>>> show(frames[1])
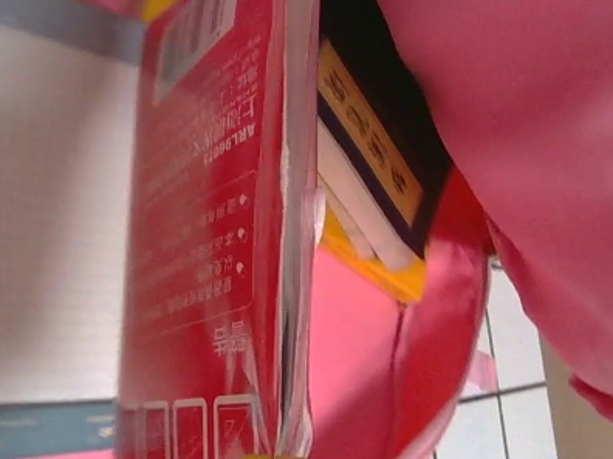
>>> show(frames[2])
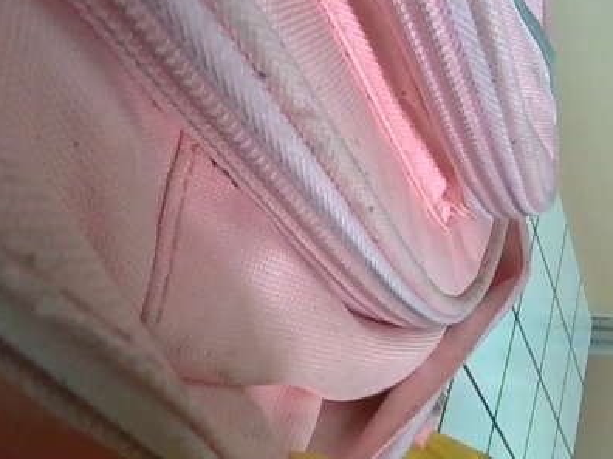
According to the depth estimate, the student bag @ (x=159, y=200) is 8.6 cm from the camera.
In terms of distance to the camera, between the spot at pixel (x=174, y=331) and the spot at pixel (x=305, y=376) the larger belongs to the spot at pixel (x=305, y=376).
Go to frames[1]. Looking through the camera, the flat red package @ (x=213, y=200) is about 12.4 cm away.
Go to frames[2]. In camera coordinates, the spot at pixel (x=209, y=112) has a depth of 8.5 cm.
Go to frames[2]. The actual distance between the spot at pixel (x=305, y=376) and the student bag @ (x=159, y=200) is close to 4.2 cm.
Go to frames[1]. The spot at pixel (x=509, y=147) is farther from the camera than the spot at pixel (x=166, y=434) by 11.9 cm.
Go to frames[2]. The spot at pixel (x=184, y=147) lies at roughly 9.0 cm from the camera.
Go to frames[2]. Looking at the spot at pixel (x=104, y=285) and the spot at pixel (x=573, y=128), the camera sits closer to the spot at pixel (x=104, y=285).
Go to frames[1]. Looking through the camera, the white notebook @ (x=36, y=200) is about 20.1 cm away.
